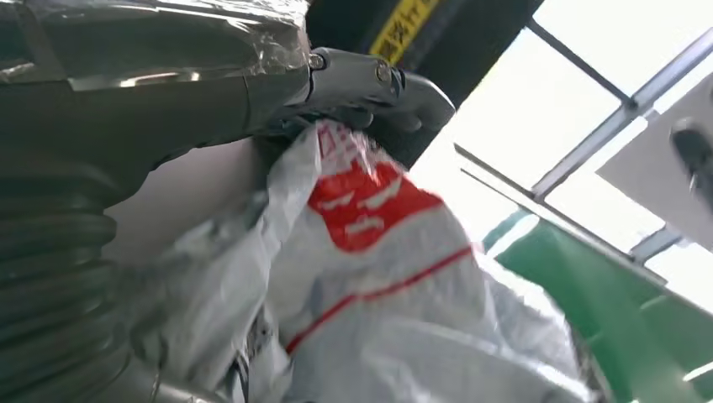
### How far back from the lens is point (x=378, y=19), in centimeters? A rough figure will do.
26

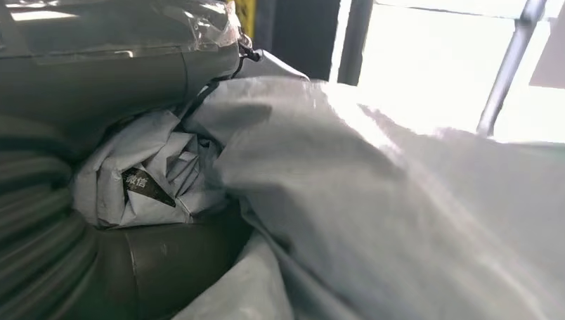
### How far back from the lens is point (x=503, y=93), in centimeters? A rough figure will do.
217

